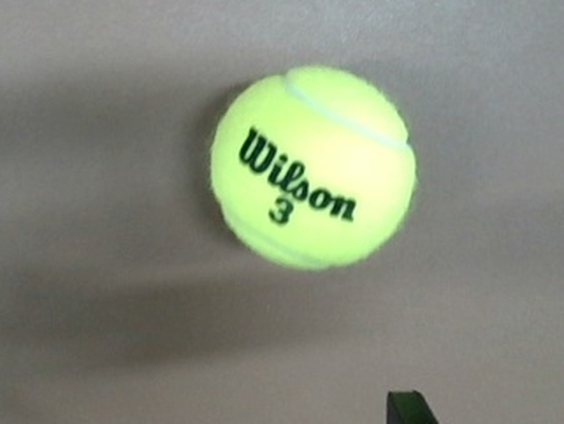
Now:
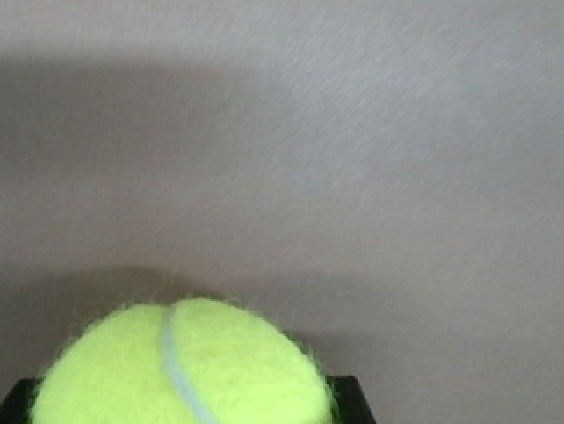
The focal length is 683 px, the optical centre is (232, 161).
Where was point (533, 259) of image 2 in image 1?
[531, 6]
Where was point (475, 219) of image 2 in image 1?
out of view
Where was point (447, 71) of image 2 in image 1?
out of view
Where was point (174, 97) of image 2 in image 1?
out of view
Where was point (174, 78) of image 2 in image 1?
out of view
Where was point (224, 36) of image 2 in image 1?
out of view
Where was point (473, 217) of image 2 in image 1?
out of view
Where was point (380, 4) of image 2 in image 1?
out of view
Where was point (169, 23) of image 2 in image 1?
out of view
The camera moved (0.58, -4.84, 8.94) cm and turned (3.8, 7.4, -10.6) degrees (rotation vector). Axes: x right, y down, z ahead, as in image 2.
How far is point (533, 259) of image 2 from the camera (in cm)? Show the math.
Same point in image 1: (531, 6)
Lens distortion: small
With the camera's turn undone = (531, 6) rotated by (-3.8, -7.4, 10.6) degrees = (447, 105)
Disparity in y = 105 - 259 = -154 px
Pixels from centre = 105 - 161 = -56 px
Depth = (focal length * move down - pixels from centre * move ahead) / disparity = (683 * (-4.84) - (-56) * 8.94) / (-154) = (-3305.72 - (-500.64)) / (-154) = -2805.08 / (-154) = 18.2 cm
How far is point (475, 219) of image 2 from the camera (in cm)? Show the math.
Same point in image 1: out of view, so can't triangulate
Depth ≈ 17.9 cm
